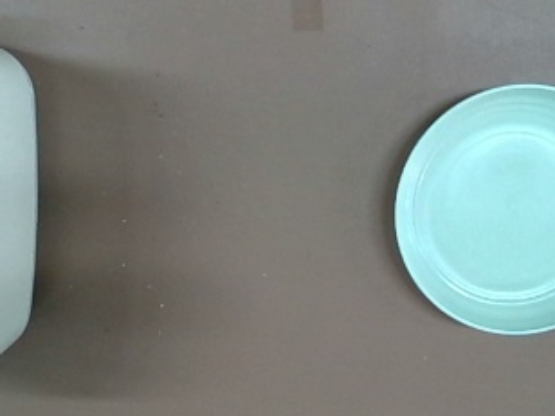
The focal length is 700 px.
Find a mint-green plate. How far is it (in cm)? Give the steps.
Location: (523, 193)
Endpoints: (520, 85), (520, 334)
Size in the image = 334 - 85 = 249 px
True size: about 19.8 cm
Distance = focal length * true size / size in the image = 700 * 19.8 / 249 = 55.7 cm
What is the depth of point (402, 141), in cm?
55.9
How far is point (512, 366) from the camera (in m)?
0.584
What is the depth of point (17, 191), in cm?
49.6
